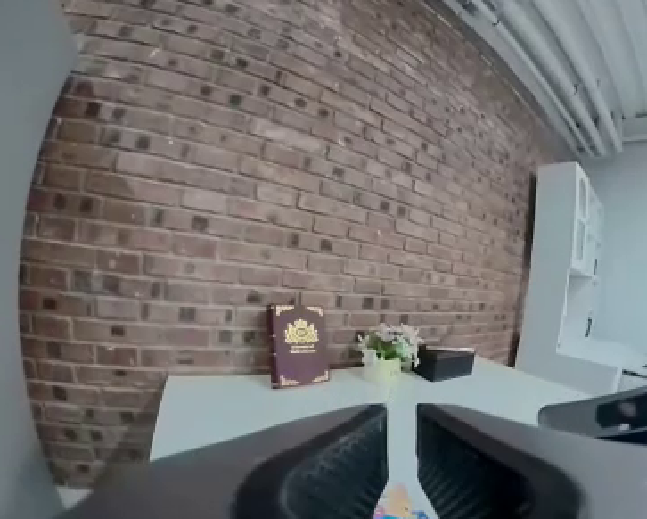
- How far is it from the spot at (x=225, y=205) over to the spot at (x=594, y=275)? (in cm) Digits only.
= 236.9
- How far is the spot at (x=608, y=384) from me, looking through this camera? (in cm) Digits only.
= 77.6
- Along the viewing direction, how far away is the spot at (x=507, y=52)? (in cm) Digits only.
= 117.2
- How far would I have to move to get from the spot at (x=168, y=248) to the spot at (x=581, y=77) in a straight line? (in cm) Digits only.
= 233.9
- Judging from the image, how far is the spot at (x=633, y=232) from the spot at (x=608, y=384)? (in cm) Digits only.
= 164.0
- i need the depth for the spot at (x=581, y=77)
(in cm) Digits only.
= 102.6
